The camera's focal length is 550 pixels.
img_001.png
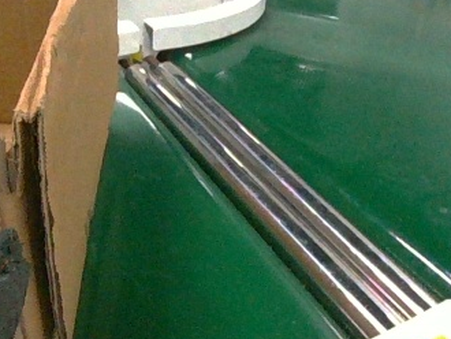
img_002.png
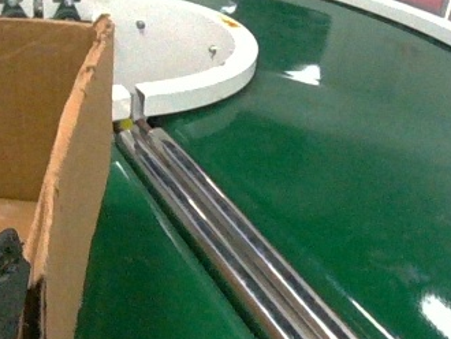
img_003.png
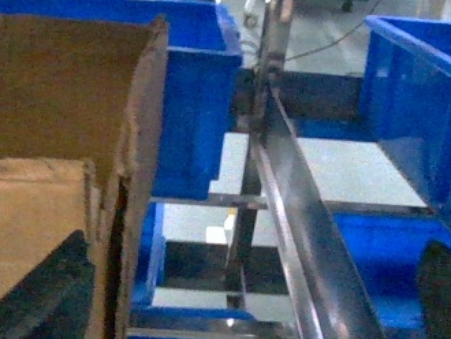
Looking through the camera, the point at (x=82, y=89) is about five hundred six millimetres away.
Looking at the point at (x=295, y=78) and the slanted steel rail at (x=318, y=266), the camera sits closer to the slanted steel rail at (x=318, y=266).
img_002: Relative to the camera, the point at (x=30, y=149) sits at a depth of five hundred two millimetres.
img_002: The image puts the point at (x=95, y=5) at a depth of one thousand one hundred fifty millimetres.
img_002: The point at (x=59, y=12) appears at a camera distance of one thousand one hundred six millimetres.
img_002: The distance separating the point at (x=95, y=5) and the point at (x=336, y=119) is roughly six hundred seven millimetres.
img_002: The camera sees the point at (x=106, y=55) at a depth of four hundred nine millimetres.
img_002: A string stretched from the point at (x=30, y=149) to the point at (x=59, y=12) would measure six hundred ninety-seven millimetres.
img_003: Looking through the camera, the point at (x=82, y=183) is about two hundred ten millimetres away.
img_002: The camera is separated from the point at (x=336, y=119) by eight hundred forty-four millimetres.
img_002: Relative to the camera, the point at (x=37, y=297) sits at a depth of one hundred ninety-seven millimetres.
